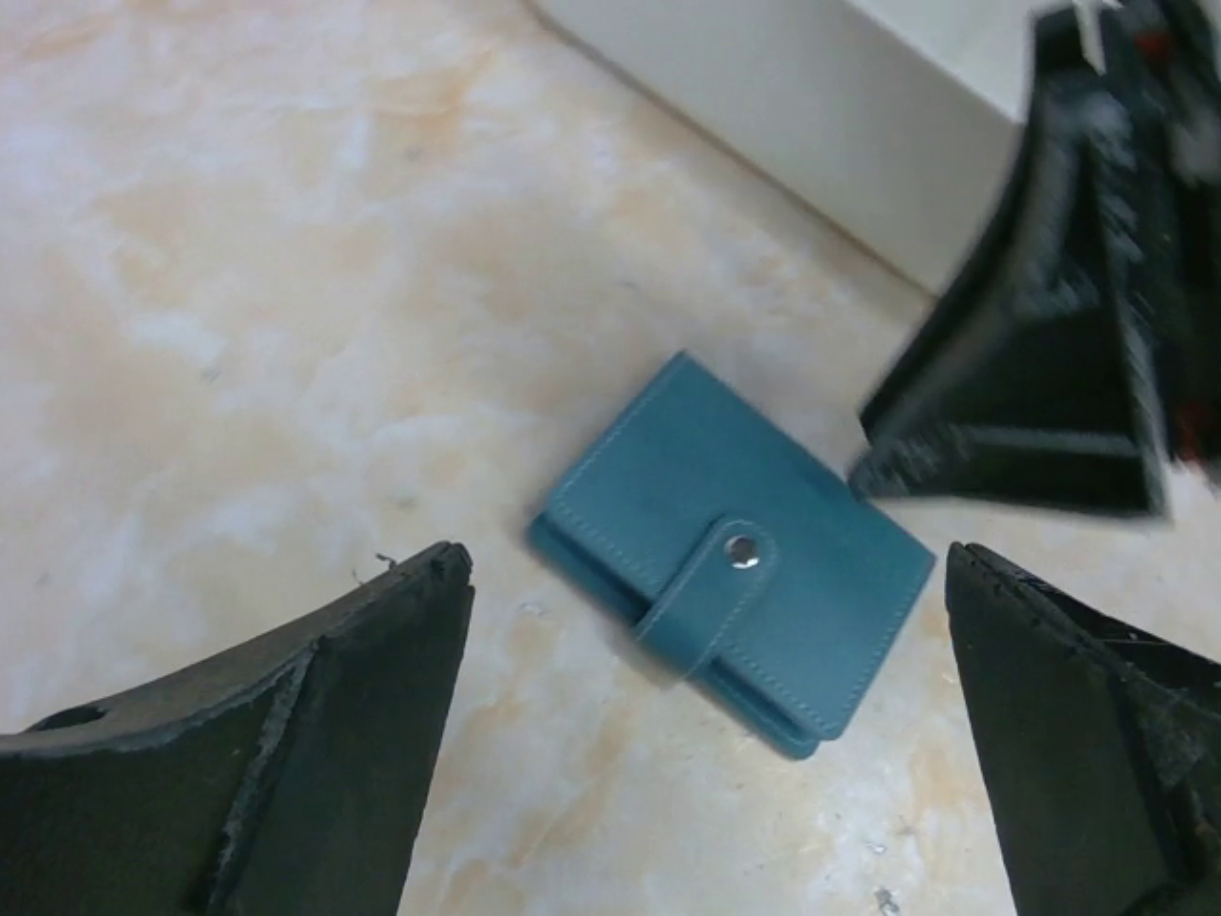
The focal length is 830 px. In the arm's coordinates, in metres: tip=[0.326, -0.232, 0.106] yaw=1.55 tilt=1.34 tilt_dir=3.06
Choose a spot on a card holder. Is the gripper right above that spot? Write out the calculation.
Card holder: at (760, 573)
Where the gripper would land: (612, 671)
Gap right in the picture ≈ 0.037 m
Gap up in the picture ≈ 0.026 m
Picture right, in the arm's axes = (cos(yaw), sin(yaw)) = (cos(1.55), sin(1.55)) = (0.021, 1.000)
Picture up, in the arm's axes = (-sin(yaw), cos(yaw)) = (-1.000, 0.021)
Move = gap right * picture right + gap up * picture up = 0.037 * (0.021, 1.000) + 0.026 * (-1.000, 0.021) = (-0.025, 0.038) m
Target = tip + move = (0.326, -0.232) + (-0.025, 0.038) = (0.301, -0.194) m
Distance to move = sqrt((-0.025)^2 + 0.038^2) = 0.045 m
Lined up (within 0.02 m)? 0.045 >= 0.02, so no
